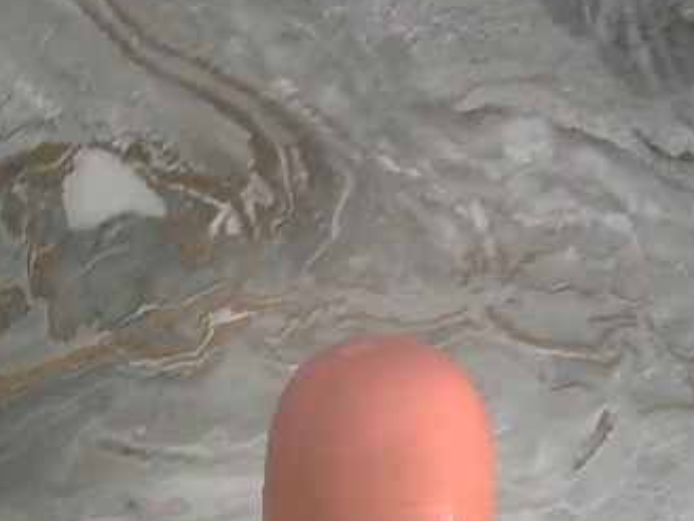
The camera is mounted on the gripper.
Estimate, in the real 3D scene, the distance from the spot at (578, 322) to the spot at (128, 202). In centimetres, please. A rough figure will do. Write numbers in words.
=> Fourteen centimetres.
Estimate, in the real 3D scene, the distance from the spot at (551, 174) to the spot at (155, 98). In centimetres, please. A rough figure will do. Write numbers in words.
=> Thirteen centimetres.
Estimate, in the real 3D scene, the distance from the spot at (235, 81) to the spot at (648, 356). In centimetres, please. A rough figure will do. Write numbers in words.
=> Fifteen centimetres.
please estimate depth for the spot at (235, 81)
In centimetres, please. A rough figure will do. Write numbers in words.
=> Twenty-one centimetres.
